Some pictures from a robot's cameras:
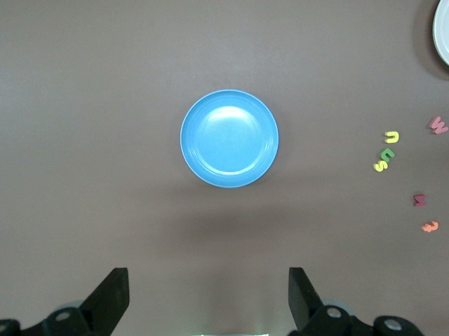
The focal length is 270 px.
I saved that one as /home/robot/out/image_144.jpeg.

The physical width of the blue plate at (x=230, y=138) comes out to 19.9 cm.
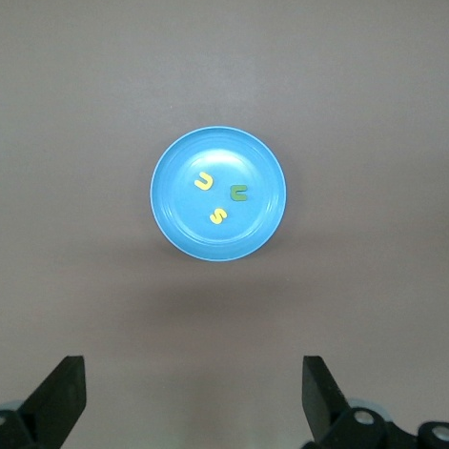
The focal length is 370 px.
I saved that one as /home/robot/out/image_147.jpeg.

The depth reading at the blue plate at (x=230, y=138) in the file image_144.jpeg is 56.5 cm.
